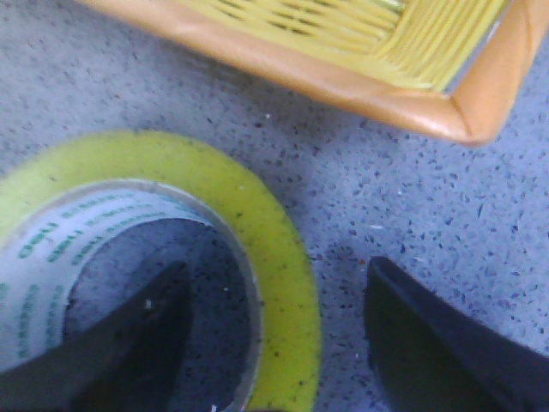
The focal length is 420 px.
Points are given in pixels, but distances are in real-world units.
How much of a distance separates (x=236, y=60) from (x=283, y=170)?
0.062m

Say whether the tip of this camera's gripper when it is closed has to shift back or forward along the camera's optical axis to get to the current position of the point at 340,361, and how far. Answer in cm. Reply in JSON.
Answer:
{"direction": "forward", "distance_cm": 2.9}

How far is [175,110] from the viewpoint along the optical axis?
0.173m

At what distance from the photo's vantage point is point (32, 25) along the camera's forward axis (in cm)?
18.8

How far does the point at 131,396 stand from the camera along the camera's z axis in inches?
3.26

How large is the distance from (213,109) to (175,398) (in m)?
0.108

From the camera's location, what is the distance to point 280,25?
0.556 ft

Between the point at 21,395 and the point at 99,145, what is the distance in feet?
0.260

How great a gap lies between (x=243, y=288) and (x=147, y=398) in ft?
0.203

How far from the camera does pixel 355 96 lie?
104mm

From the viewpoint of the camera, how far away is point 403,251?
0.505ft

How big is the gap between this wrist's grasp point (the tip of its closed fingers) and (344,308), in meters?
0.043

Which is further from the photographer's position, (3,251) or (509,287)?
(509,287)

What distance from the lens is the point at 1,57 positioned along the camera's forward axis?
0.604 feet

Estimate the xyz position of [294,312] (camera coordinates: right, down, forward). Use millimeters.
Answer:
(5, 31, 105)

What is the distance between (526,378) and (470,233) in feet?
0.318

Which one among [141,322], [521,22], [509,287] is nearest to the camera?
[141,322]

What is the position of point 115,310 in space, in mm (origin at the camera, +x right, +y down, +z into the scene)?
(-30, 23, 80)

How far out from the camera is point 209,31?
110mm

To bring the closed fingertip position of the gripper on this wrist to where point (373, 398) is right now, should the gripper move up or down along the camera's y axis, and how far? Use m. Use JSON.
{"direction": "down", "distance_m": 0.037}

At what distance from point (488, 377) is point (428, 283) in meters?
0.089

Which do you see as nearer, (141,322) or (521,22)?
(141,322)

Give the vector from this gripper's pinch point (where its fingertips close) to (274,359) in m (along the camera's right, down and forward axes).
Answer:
(0.000, 0.008, -0.014)

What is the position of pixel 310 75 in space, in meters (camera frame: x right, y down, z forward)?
(0.009, -0.028, 0.106)

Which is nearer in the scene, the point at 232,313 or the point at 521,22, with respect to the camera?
the point at 521,22

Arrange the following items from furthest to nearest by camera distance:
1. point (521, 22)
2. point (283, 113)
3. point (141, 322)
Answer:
point (283, 113)
point (521, 22)
point (141, 322)

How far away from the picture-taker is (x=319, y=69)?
0.106 m
